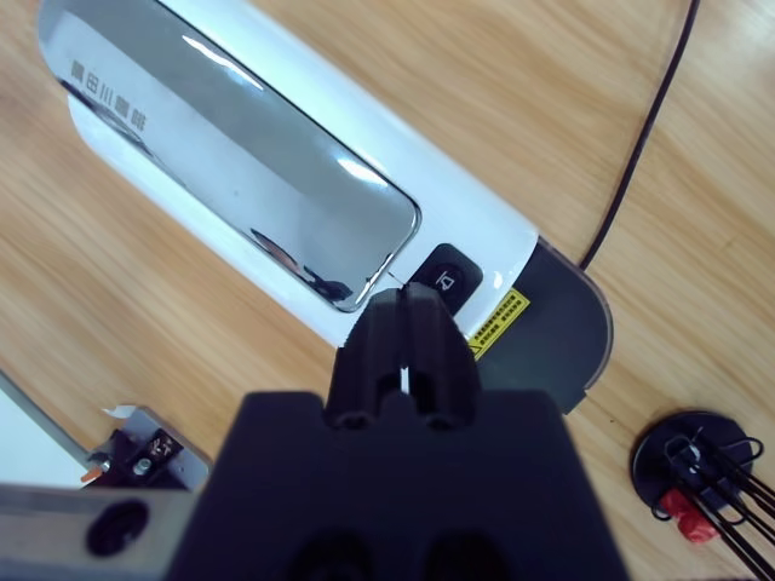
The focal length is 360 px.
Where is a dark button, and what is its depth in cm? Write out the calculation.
Pixel: (448, 271)
Edges: (427, 260), (470, 295)
Apparent size = √((470 − 427)² + (295 − 260)²) = 55 px
True size ≈ 2.1 cm
Depth = focal length × true size ÷ apparent size = 360 × 2.1 ÷ 55 = 13.7 cm
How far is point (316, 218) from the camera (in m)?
0.134
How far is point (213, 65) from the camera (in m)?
0.133
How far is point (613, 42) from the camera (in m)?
0.301
